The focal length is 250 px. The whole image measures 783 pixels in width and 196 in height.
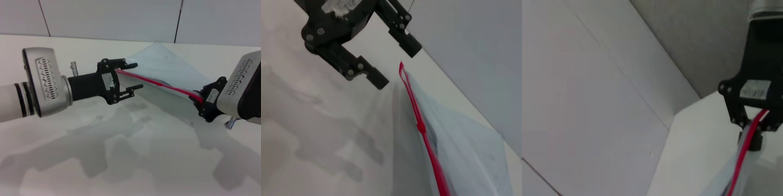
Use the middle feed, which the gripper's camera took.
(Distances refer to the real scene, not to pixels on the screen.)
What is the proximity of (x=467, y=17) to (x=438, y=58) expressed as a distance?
4.23 inches

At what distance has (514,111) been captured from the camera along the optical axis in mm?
436

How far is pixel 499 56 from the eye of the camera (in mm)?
437

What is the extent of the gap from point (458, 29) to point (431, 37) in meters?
0.071

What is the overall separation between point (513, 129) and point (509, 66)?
0.113 m

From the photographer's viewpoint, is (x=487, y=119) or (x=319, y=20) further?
(x=487, y=119)

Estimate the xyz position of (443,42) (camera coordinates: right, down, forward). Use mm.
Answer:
(105, -118, 523)

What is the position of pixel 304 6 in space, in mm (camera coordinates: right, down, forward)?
(-57, -59, 158)

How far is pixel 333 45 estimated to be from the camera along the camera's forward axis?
0.166m

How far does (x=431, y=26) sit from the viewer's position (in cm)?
54.1

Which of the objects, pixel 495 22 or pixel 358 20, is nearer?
pixel 358 20

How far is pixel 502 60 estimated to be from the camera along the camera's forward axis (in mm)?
434

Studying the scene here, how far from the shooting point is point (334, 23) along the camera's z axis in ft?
0.524

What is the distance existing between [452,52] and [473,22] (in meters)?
0.074

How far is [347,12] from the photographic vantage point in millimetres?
162

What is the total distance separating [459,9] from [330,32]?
0.386 meters

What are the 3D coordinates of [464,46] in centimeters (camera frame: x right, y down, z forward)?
(13.7, -10.2, 48.8)

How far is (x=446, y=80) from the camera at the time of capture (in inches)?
20.17

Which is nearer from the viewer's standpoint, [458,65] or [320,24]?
[320,24]

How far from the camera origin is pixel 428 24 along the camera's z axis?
547 mm

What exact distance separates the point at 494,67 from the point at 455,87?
0.088 metres
